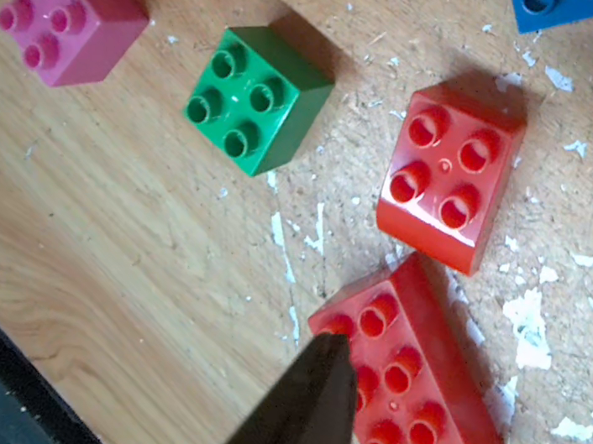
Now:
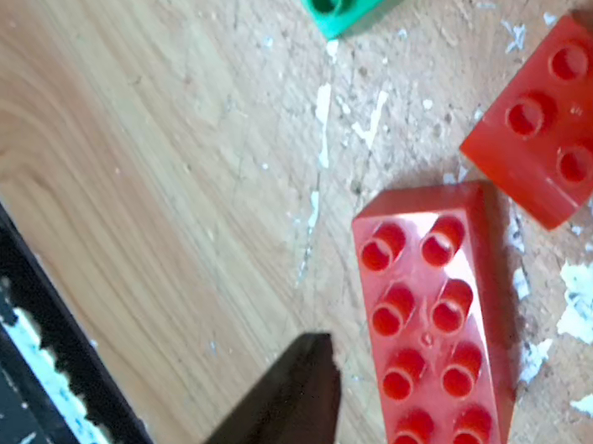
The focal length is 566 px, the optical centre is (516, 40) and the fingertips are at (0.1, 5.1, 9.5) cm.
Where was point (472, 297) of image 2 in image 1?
[419, 356]
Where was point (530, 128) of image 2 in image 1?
[413, 194]
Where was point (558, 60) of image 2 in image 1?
[416, 130]
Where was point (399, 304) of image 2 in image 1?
[363, 383]
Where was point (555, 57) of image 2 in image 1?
[411, 129]
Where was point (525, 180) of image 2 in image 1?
[429, 239]
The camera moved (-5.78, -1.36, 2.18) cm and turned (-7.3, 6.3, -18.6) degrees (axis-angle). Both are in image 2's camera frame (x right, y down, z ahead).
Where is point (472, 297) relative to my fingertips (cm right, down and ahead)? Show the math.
Match in image 1: (419, 356)
Lens distortion: small
Corrected for the turn = (419, 356) rotated by (7.3, -6.3, 18.6) degrees = (278, 222)
Parallax in x = 278 - 472 = -194 px
Pixels from centre = 278 - 516 = -238 px
Depth = (focal length · move right - pixels from centre · move ahead) / parallax = (566 · (-5.78) - (-238) · 2.18) / (-194) = (-3271.48 - (-518.84)) / (-194) = -2752.64 / (-194) = 14.2 cm
Right of the camera ≈ -1.1 cm
Down from the camera ≈ 6.0 cm
Offset = (right, down, depth) - fingertips = (-1.1, 6.0, 14.2) - (0.1, 5.1, 9.5) = (-1.2, 0.9, 4.7) cm
Is that point where the fingertips would close? no
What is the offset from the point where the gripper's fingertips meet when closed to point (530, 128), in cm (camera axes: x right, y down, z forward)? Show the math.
Match in image 1: (413, 194)
Lens distortion: small
Corrected for the turn = (413, 194) rotated by (7.3, -6.3, 18.6) degrees = (318, 73)
Parallax in x = 318 - 530 = -212 px
Pixels from centre = 318 - 516 = -198 px
Depth = (focal length · move right - pixels from centre · move ahead) / parallax = (566 · (-5.78) - (-198) · 2.18) / (-212) = (-3271.48 - (-431.64)) / (-212) = -2839.84 / (-212) = 13.4 cm
Right of the camera = (x - centre x) · depth / focal length = (530 - 516) · 13.4 / 566 = 0.3 cm
Down from the camera = (y - centre y) · depth / focal length = (128 - 40) · 13.4 / 566 = 2.1 cm
Offset = (right, down, depth) - fingertips = (0.3, 2.1, 13.4) - (0.1, 5.1, 9.5) = (0.2, -3.0, 3.9) cm
Is that point where the fingertips would close? no
